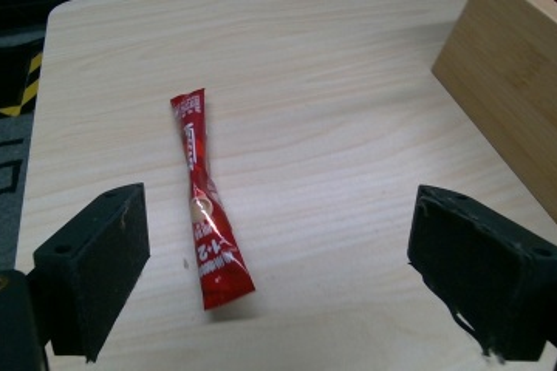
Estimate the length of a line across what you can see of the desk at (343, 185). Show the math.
True span ≈ 30.6 cm
Edge pixels: (27, 185), (522, 185)
Apparent span = 522 - 27 = 495 px
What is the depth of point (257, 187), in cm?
20.6
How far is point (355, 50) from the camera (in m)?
0.277
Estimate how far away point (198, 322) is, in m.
0.164
